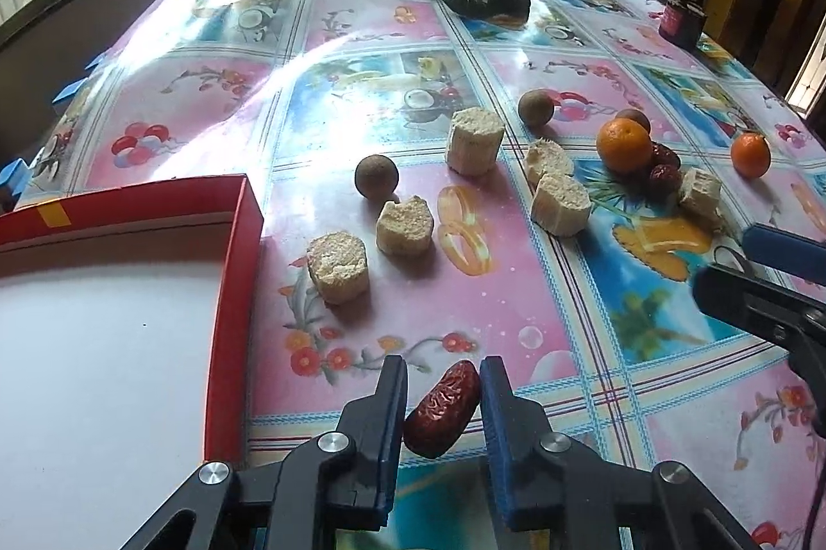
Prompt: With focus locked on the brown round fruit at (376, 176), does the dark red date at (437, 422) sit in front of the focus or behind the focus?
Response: In front of the focus

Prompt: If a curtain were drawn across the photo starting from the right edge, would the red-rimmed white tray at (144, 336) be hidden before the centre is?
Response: No

